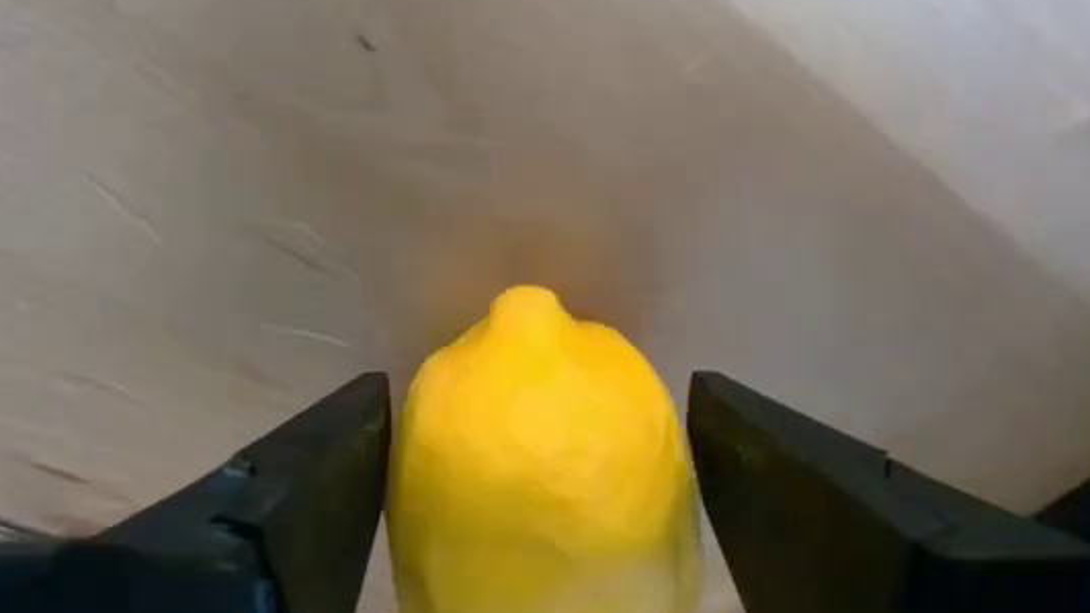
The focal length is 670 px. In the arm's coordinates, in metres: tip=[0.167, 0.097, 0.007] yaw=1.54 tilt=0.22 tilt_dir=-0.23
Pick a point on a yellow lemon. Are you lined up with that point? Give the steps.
Yellow lemon: at (541, 517)
Going straight down, the gripper lands at: (553, 401)
Error right in the image ≈ -0.002 m
Error up in the image ≈ 0.007 m (measured parallel to the ground, though from here the point appears below the landing spot)
Image right, in the arm's axes = (cos(yaw), sin(yaw)) = (cos(1.54), sin(1.54)) = (0.031, 1.000)
Image up, in the arm's axes = (-sin(yaw), cos(yaw)) = (-1.000, 0.031)
Move = error right * image right + error up * image up = -0.002 * (0.031, 1.000) + 0.007 * (-1.000, 0.031) = (-0.007, -0.002) m
Target = tip + move = (0.167, 0.097) + (-0.007, -0.002) = (0.160, 0.095) m
Distance to move = sqrt((-0.007)^2 + (-0.002)^2) = 0.007 m
Lined up (within 0.02 m)? 0.007 < 0.02, so yes
